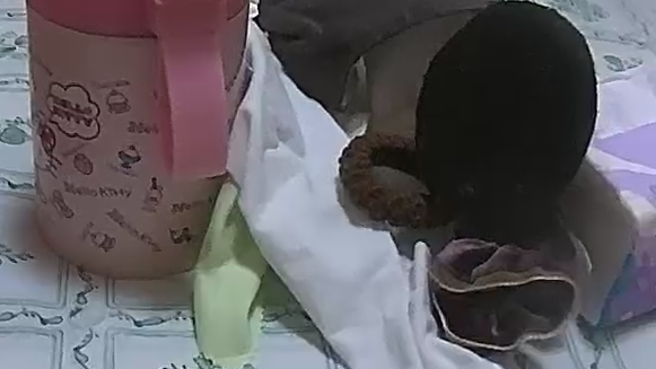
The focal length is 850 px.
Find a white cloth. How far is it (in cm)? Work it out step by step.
Pixel: (332, 256)
Edges: (302, 307), (392, 239)
Size in the image = sqrt((392 - 302)**2 + (307 - 239)**2) = 113 px
Real size ~ 4.4 cm
Depth = focal length * real size / size in the image = 850 * 4.4 / 113 = 33.1 cm
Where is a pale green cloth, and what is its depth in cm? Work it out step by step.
Pixel: (228, 290)
Edges: (215, 364), (242, 212)
Size in the image = sqrt((242 - 215)**2 + (364 - 212)**2) = 154 px
Real size ~ 5.8 cm
Depth = focal length * real size / size in the image = 850 * 5.8 / 154 = 32.0 cm
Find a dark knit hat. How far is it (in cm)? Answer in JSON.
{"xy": [506, 110], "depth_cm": 29.2}
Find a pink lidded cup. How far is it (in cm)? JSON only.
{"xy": [133, 85], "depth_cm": 28.3}
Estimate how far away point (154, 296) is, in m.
0.329
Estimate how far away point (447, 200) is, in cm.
30.8
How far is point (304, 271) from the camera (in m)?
0.307
